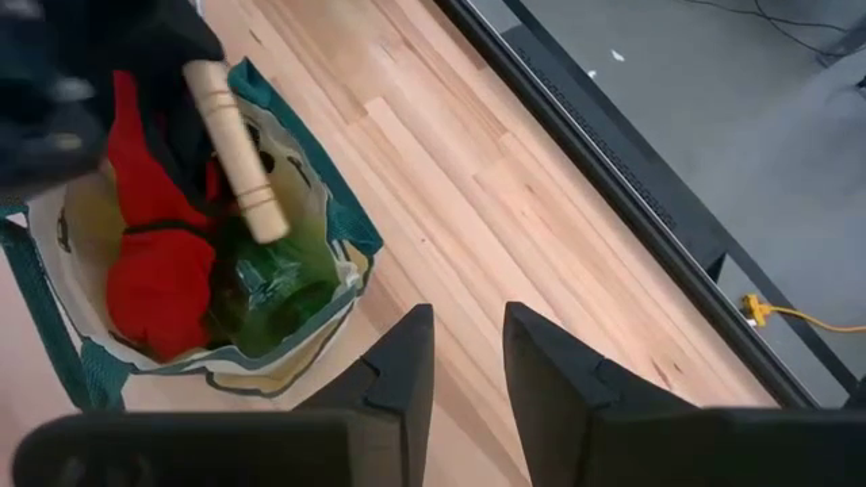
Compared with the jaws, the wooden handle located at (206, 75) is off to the left.
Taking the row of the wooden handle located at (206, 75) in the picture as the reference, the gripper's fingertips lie below it.
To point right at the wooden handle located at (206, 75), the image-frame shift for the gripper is up.
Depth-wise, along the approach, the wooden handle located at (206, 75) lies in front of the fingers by 13.0 cm.
